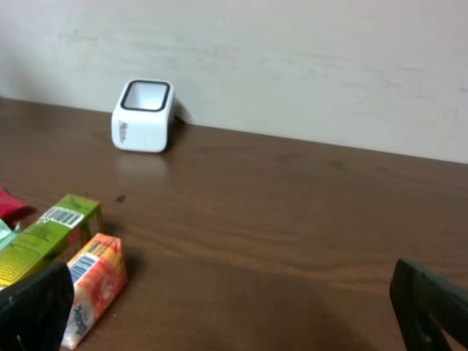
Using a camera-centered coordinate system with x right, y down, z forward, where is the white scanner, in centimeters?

[-12.9, -8.7, 48.5]

